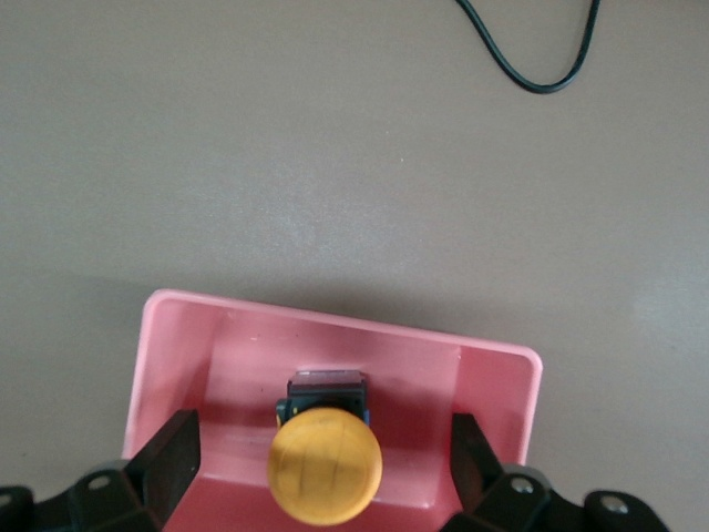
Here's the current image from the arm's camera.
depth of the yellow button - 140mm
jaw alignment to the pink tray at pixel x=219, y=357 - 58mm left / 8mm up
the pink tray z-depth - 217mm
